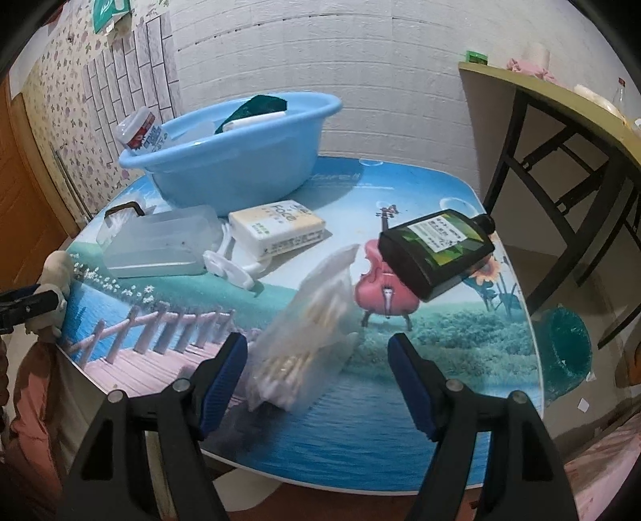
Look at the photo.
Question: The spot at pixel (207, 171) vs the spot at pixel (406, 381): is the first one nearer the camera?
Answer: no

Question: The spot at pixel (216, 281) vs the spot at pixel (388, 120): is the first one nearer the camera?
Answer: yes

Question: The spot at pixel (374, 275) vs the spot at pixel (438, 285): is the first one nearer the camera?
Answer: no

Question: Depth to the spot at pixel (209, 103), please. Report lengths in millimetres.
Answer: roughly 640 mm

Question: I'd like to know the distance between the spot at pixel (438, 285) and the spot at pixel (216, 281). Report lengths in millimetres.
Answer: roughly 161 mm

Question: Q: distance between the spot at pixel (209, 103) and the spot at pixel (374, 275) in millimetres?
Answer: roughly 846 mm

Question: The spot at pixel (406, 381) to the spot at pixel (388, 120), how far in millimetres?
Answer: roughly 752 mm

